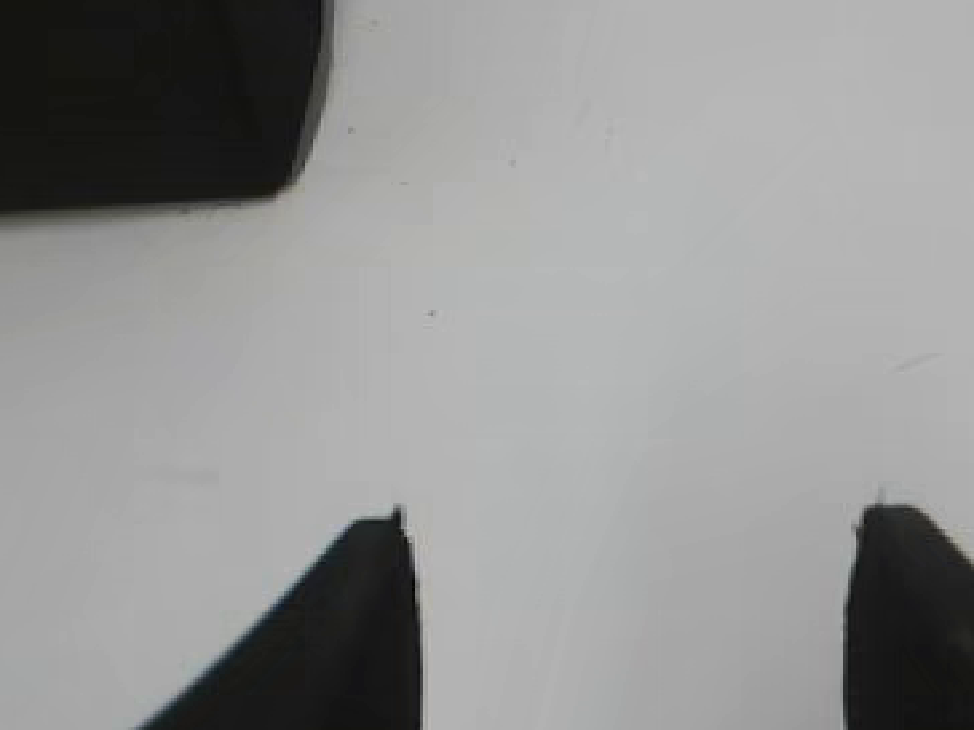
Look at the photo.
how far ahead of the gripper tips is the bag at pixel column 62, row 9 along its axis

About 27.5 cm

Can you see if the bag at pixel column 62, row 9 is left of the fingertips? Write 1 for yes and 0 for no.

1

How far should the fingers shift up or down, in the wrist frame, to be in line with the bag at pixel column 62, row 9?

Up 0.7 cm

